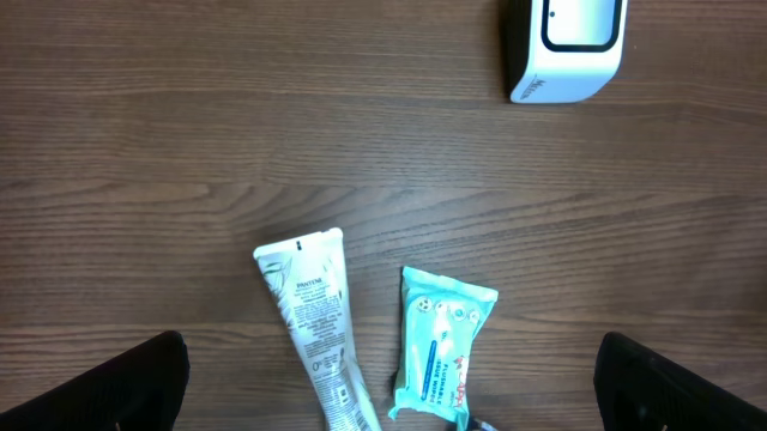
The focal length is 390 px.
Question: What's the horizontal offset of the green packet at (448,304) from the tool tip in this view in centimeters?
Answer: Right: 5.7 centimetres.

Question: How far does the TCP still need to travel forward to reach the level of the green packet at (448,304) in centimeters?
Answer: Roughly 20.5 centimetres.

